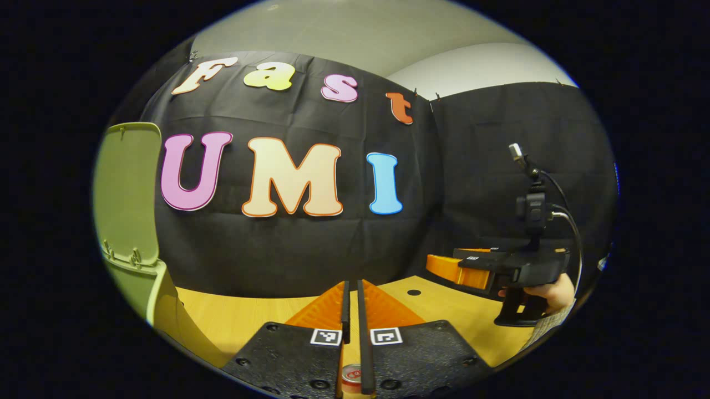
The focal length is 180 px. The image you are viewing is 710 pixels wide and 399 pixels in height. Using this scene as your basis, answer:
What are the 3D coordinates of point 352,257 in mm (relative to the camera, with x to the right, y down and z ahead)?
(-5, 235, 610)

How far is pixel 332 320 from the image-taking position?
0.257 feet

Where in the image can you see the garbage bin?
(145, 288)

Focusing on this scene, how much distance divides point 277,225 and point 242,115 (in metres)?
0.46

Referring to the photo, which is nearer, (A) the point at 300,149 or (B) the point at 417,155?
(A) the point at 300,149

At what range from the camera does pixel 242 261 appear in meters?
0.44

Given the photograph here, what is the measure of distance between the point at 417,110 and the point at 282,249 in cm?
113.7

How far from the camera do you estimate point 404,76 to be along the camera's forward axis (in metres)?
1.61

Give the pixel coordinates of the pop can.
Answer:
(352, 374)

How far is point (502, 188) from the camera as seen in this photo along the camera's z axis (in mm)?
597

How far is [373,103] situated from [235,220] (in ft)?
2.72

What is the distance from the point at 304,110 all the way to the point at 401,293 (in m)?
0.86

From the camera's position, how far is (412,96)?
93.5cm

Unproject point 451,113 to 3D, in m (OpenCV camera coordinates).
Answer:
(0.651, -0.661, 0.897)

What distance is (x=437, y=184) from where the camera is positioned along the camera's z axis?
34.77 inches

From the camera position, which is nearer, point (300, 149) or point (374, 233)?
point (300, 149)

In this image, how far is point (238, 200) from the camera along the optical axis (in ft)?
1.48

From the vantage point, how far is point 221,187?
423 millimetres

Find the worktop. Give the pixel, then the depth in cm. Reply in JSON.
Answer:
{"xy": [266, 313], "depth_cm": 36.2}

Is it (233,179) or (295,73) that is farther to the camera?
(295,73)
